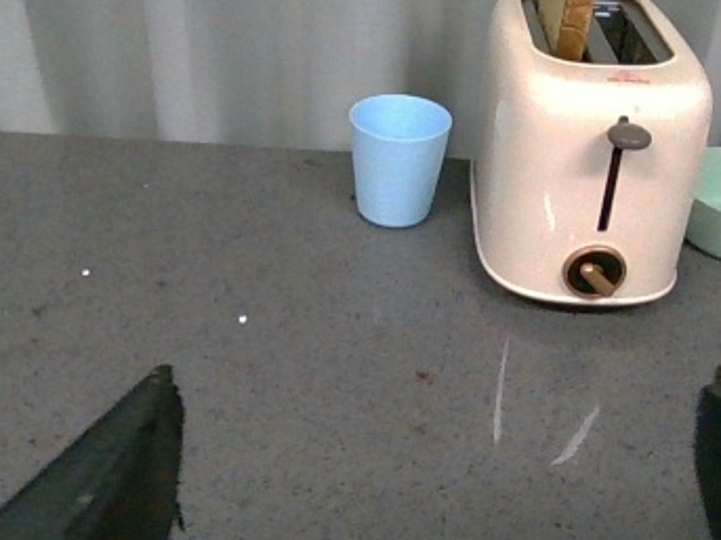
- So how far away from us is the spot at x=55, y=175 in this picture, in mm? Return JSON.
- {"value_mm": 723}
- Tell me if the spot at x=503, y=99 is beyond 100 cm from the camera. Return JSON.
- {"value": false}
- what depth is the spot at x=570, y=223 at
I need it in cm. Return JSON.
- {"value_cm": 53.3}
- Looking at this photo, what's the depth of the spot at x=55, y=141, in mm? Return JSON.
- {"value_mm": 778}
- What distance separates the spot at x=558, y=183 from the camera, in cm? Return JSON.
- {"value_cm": 52.0}
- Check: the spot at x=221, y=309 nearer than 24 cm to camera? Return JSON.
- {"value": false}
